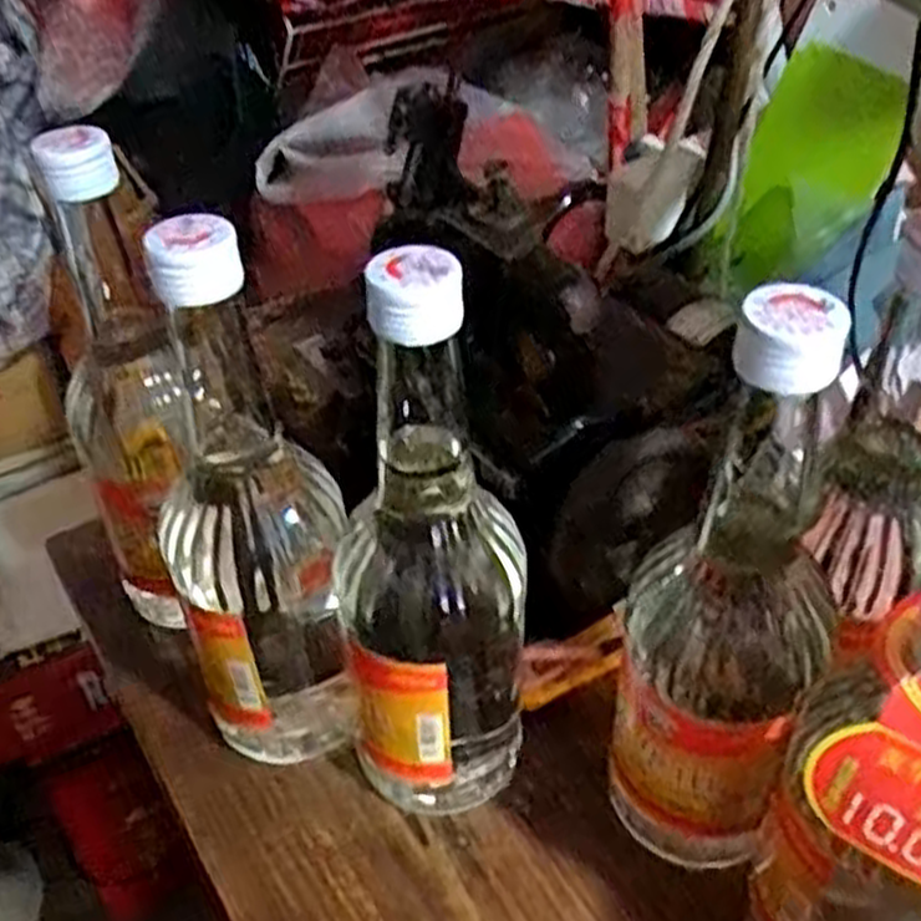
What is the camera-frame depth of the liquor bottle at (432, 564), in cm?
36.8
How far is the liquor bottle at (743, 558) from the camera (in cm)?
34.2
